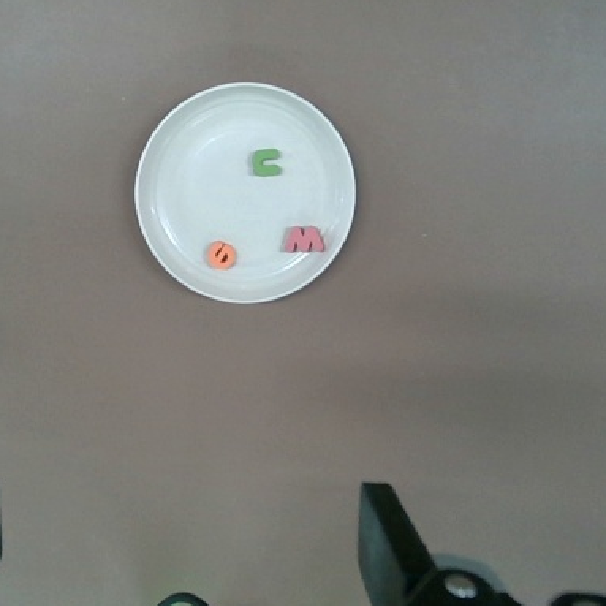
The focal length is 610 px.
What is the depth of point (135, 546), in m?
0.668
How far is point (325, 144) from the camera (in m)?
0.547
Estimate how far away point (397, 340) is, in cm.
59.9
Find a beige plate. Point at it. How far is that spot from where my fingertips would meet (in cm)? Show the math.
Where the fingertips would meet: pixel (185, 496), depth ≈ 16.4 cm
Beige plate: pixel (246, 193), depth ≈ 56.8 cm
Ahead = object depth - fingertip depth = 56.8 - 16.4 = 40.4 cm
Right of the fingertips ≈ 3.0 cm
Down from the fingertips ≈ -13.3 cm
Total distance = √(ahead² + right² + down²) = √(40.4² + 3.0² + (-13.3)²) = 42.6 cm
